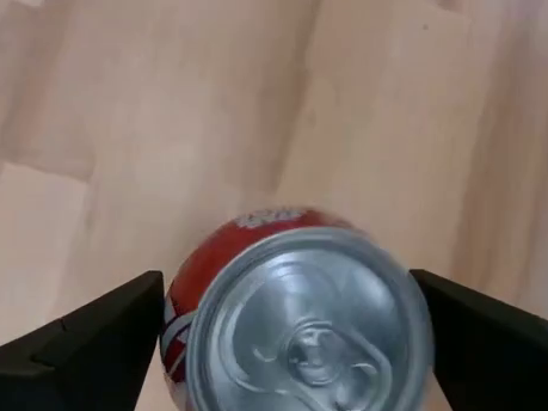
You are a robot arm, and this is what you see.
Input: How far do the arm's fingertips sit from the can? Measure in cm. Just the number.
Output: 2.7
